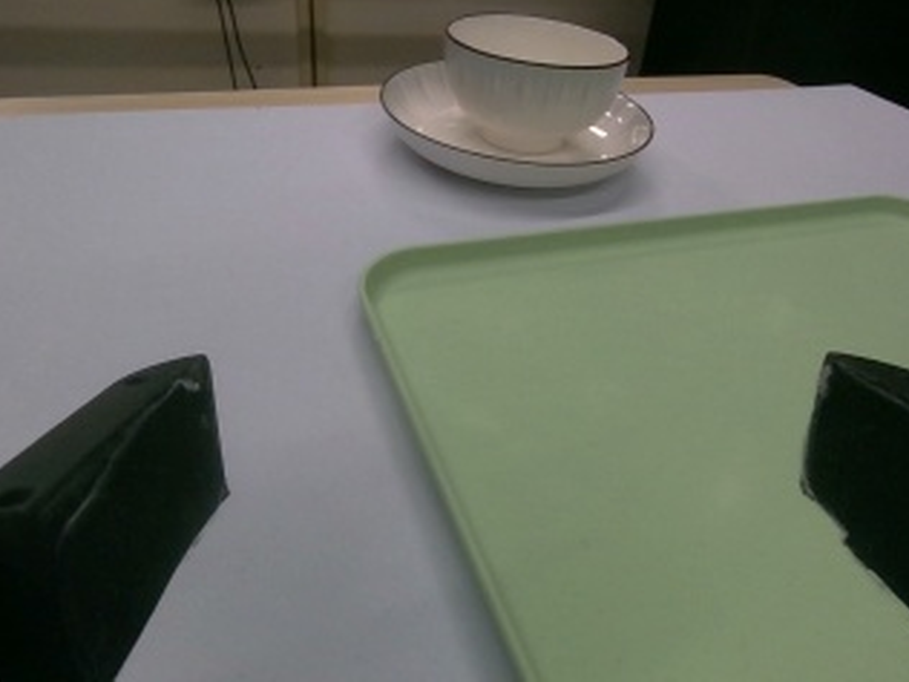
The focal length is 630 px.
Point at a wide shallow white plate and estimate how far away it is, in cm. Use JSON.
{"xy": [513, 168], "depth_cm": 35.2}
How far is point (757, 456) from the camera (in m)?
0.234
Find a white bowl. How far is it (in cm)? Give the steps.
Pixel: (536, 67)
Edges: (450, 83), (619, 83)
Apparent span = 619 - 450 = 169 px
True span: about 10.1 cm
Depth = focal length * true span / apparent span = 630 * 10.1 / 169 = 37.7 cm
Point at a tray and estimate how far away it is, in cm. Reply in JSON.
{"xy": [602, 352], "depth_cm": 27.0}
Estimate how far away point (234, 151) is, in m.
0.390
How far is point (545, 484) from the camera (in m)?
0.214
